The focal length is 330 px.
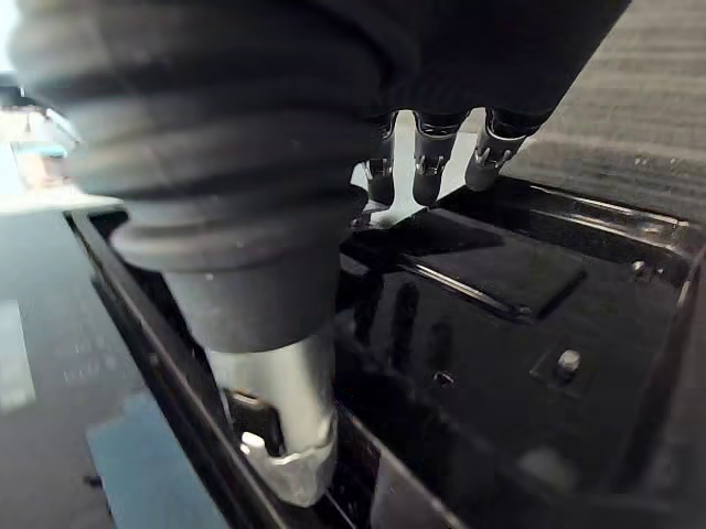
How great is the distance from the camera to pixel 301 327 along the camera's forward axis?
0.209ft

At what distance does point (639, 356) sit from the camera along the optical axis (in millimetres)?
132

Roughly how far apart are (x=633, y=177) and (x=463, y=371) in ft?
1.920

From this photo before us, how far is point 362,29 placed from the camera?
0.045 m

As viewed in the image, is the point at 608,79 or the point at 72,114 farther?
the point at 608,79

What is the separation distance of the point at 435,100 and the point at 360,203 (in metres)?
0.039

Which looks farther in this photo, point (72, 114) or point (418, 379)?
point (418, 379)

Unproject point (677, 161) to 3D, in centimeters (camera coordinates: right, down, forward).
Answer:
(48.2, -16.9, 47.5)

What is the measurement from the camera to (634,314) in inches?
6.37

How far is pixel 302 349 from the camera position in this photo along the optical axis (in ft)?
0.217

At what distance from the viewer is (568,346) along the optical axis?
0.465ft

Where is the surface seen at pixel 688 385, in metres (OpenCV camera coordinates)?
(0.105, 0.033, 0.100)

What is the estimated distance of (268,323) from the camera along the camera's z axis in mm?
61

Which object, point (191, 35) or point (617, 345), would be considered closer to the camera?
point (191, 35)

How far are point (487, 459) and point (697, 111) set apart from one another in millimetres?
628

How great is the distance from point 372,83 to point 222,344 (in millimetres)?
52

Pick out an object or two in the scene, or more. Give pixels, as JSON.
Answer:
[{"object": "open dishwasher door", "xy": [530, 320]}]

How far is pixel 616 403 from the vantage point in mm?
107
